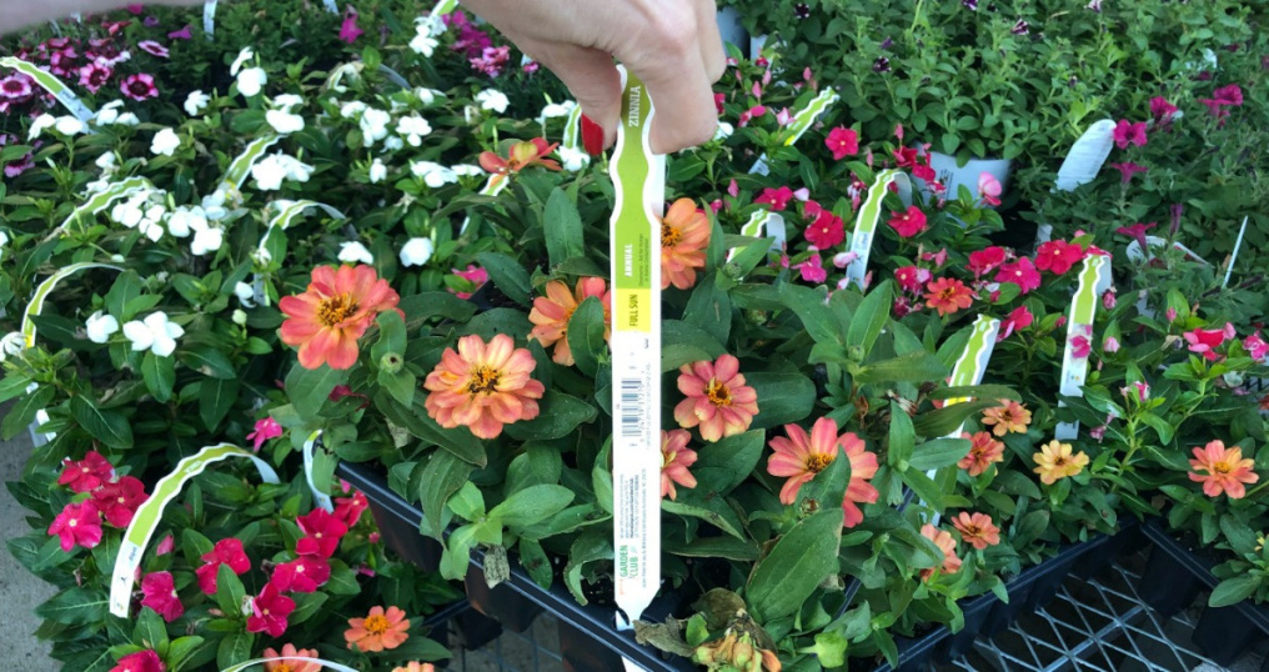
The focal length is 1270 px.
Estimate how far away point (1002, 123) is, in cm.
90.5
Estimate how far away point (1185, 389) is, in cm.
69.7
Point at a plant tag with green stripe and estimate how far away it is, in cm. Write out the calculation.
Position in the image: (635, 359)
Endpoints: (635, 80), (635, 668)
Apparent size = 668 - 80 = 588 px
Real size: about 21.0 cm
Distance = focal length * real size / apparent size = 1270 * 21.0 / 588 = 45.4 cm
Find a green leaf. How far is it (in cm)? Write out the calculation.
Position in the image: (796, 566)
Endpoints: (755, 615), (842, 511)
Apparent size = sqrt((842 - 755)^2 + (615 - 511)^2) = 136 px
Real size: about 5.2 cm
Distance = focal length * real size / apparent size = 1270 * 5.2 / 136 = 48.6 cm
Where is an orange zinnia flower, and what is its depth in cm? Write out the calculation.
Position in the image: (817, 459)
Endpoints: (772, 440), (877, 492)
Apparent size = sqrt((877 - 772)^2 + (492 - 440)^2) = 117 px
Real size: about 4.6 cm
Distance = focal length * real size / apparent size = 1270 * 4.6 / 117 = 49.9 cm
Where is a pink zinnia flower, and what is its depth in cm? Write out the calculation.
Position in the image: (716, 399)
Endpoints: (693, 362), (737, 432)
Apparent size = sqrt((737 - 693)^2 + (432 - 362)^2) = 83 px
Real size: about 3.3 cm
Distance = focal length * real size / apparent size = 1270 * 3.3 / 83 = 50.5 cm
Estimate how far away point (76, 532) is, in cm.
63.9
